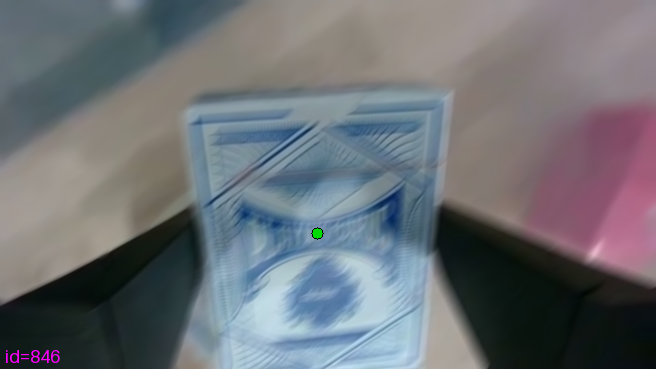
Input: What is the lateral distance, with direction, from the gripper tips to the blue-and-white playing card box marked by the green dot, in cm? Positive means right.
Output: -0.4
